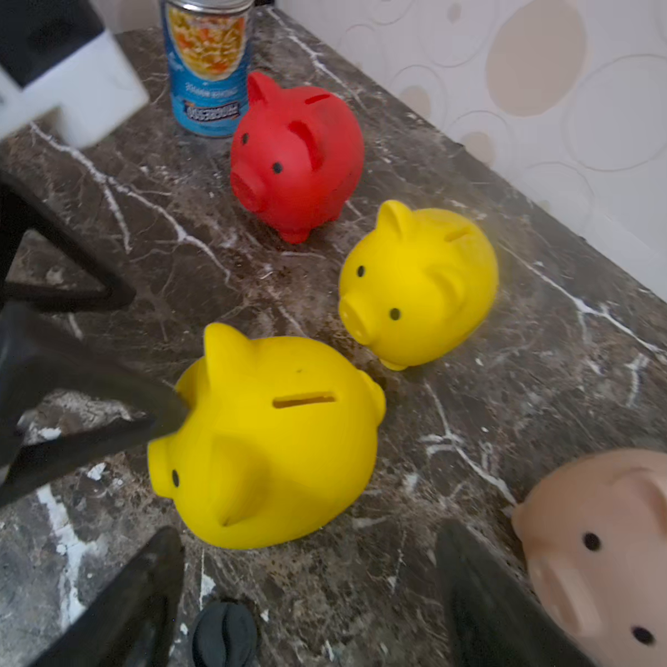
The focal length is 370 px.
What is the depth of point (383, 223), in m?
0.249
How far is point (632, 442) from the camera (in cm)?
31.2
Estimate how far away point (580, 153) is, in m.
0.435
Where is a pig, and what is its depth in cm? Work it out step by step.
Position in the image: (297, 140)
Edge pixels: (231, 146), (359, 179)
Span in the image = sqrt((359 - 231)^2 + (179 - 146)^2) = 132 px
Physical span ≈ 10.7 cm
Distance = focal length * physical span / span in the image = 370 * 10.7 / 132 = 30.0 cm
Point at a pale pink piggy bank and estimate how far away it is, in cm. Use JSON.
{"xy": [660, 575], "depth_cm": 16.8}
